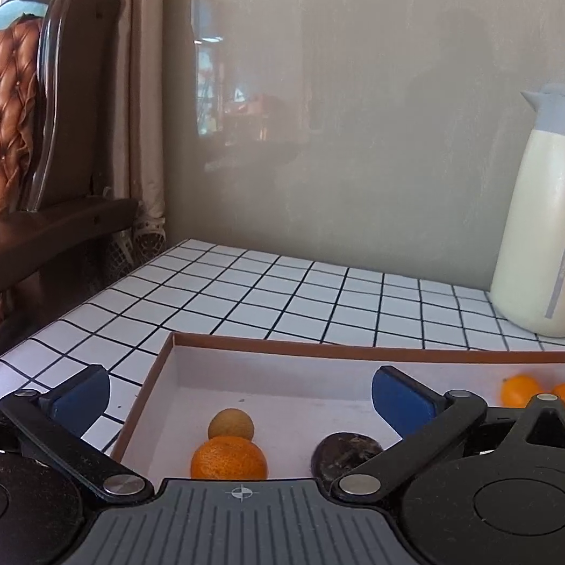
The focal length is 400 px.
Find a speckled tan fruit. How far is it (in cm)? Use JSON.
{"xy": [231, 423], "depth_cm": 22.1}
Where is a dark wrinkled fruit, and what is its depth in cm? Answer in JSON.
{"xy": [339, 452], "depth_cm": 19.6}
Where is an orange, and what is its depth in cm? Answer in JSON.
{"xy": [226, 457], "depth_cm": 18.5}
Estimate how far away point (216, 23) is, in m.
0.52
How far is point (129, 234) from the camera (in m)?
0.62
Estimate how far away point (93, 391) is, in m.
0.12
